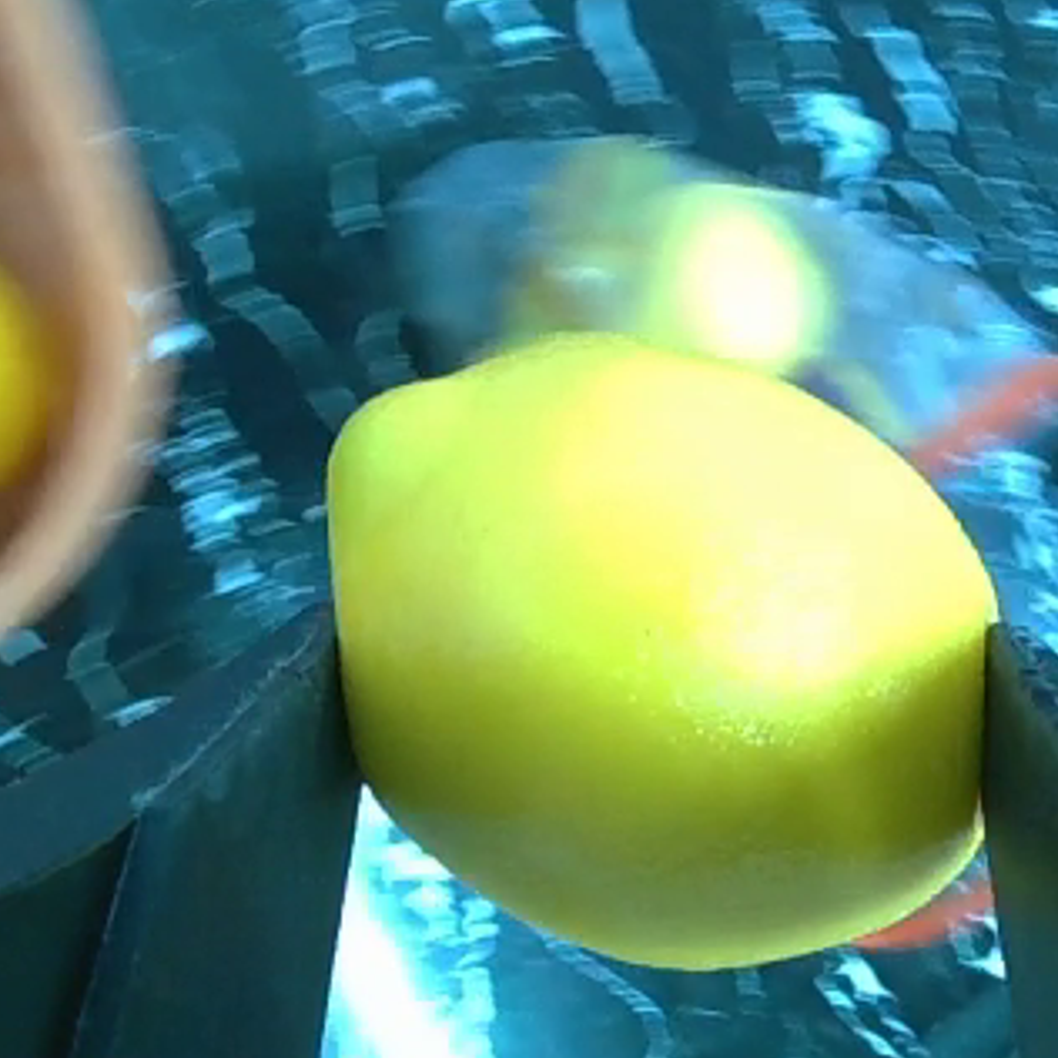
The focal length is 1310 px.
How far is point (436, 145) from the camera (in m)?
0.490
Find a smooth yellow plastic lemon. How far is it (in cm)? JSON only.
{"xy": [641, 634], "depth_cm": 11.5}
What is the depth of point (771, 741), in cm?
11.5
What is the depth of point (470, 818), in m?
0.096
